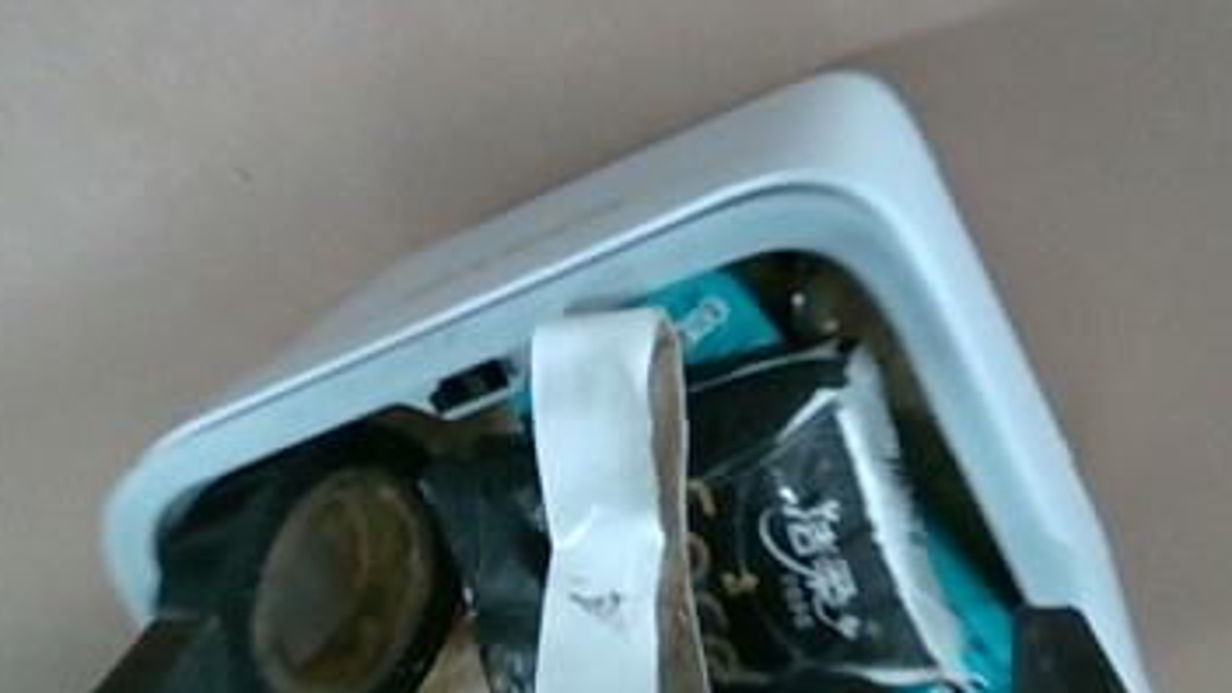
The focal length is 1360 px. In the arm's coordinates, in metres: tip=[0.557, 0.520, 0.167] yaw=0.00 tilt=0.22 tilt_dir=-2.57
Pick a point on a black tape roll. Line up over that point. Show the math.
Black tape roll: pixel (341, 593)
Spot straight below the gripper: (680, 500)
Gap right in the image ≈ -0.072 m
Gap up in the image ≈ -0.043 m
Image right, in the arm's axes = (cos(yaw), sin(yaw)) = (cos(0.00), sin(0.00)) = (1.000, 0.000)
Image up, in the arm's axes = (-sin(yaw), cos(yaw)) = (0.000, 1.000)
Move = gap right * image right + gap up * image up = -0.072 * (1.000, 0.000) + (-0.043) * (0.000, 1.000) = (-0.072, -0.043) m
Target = tip + move = (0.557, 0.520) + (-0.072, -0.043) = (0.485, 0.477) m
Distance to move = sqrt((-0.072)^2 + (-0.043)^2) = 0.084 m
Lined up already (within 0.02 m)? 0.084 >= 0.02, so no
